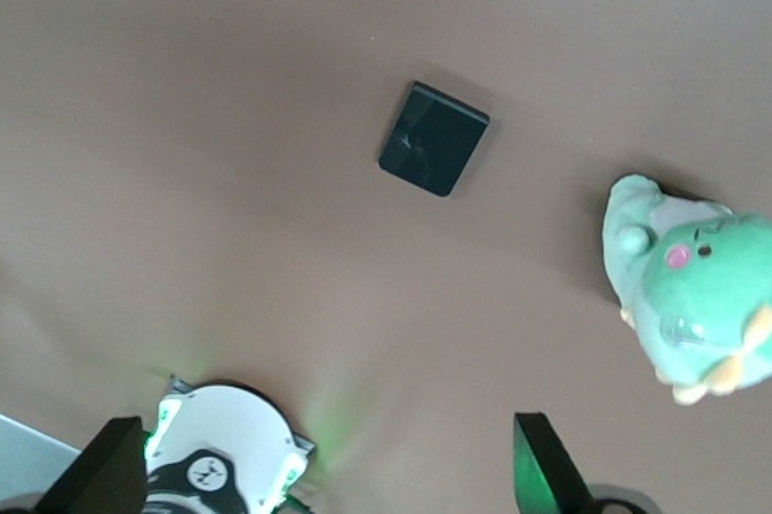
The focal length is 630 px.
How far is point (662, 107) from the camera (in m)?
0.50
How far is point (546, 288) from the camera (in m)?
0.59
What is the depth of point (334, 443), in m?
0.73
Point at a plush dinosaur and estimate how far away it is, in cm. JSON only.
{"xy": [714, 285], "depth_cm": 38.4}
